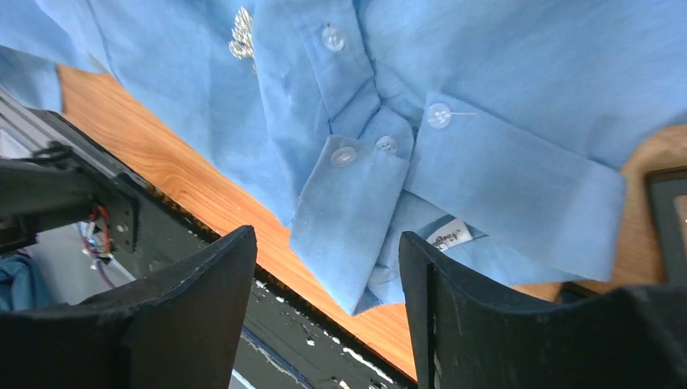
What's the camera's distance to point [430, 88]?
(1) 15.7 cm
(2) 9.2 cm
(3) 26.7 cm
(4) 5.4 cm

1

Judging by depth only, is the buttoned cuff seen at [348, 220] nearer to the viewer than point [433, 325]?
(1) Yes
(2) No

2

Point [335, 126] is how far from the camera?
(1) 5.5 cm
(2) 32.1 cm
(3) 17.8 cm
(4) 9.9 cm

3

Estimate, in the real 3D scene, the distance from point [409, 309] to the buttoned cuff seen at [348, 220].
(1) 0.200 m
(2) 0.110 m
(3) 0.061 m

3

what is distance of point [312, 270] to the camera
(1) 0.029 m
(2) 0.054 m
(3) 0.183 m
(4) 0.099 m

3

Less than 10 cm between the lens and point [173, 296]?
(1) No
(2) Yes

2

